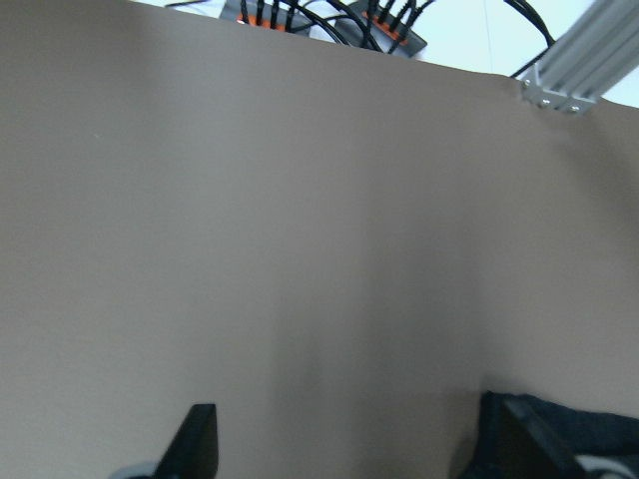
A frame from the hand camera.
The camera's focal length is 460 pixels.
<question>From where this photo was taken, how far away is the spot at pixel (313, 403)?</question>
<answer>Approx. 12.3 inches.</answer>
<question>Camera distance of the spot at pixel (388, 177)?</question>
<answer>Approx. 15.5 inches.</answer>
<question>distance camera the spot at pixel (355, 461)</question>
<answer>Approx. 11.9 inches.</answer>
